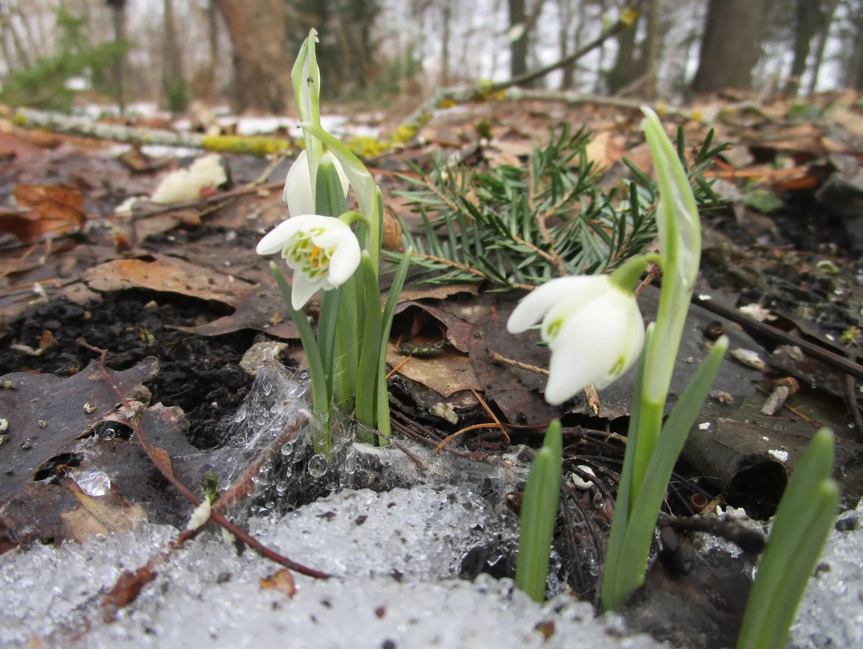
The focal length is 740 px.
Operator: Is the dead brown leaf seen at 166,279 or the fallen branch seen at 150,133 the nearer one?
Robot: That's the dead brown leaf.
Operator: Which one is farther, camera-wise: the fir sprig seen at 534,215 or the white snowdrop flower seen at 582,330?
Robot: The fir sprig is the farther one.
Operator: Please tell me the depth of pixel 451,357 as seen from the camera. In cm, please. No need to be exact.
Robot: 19 cm or so.
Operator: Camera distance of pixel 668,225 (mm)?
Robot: Roughly 115 mm from the viewpoint.
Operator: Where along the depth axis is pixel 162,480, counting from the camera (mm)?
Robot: I'd say 153 mm.
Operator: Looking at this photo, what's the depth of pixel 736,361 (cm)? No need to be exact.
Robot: About 20 cm from the camera.
